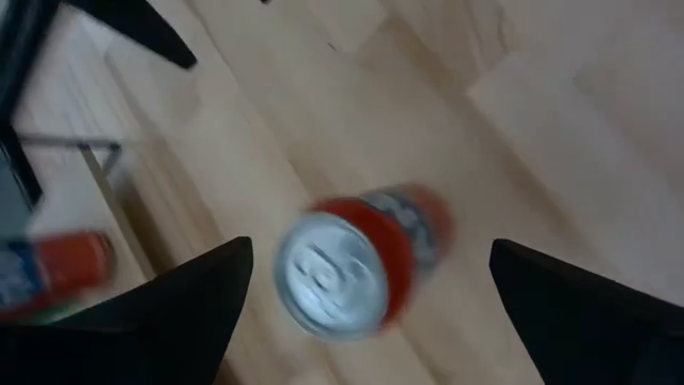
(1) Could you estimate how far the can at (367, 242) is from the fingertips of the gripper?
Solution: 0.025 m
